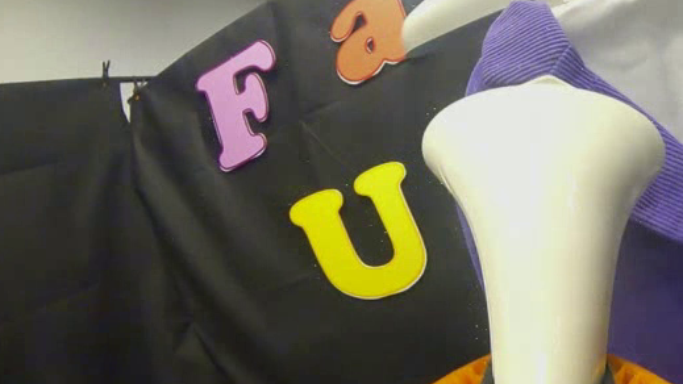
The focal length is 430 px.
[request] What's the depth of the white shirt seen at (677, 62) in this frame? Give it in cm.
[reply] 20.2 centimetres.
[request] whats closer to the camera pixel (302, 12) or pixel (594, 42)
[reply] Pixel (594, 42).
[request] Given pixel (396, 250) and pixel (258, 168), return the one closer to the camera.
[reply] Pixel (396, 250).
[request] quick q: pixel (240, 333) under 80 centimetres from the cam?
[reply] No.
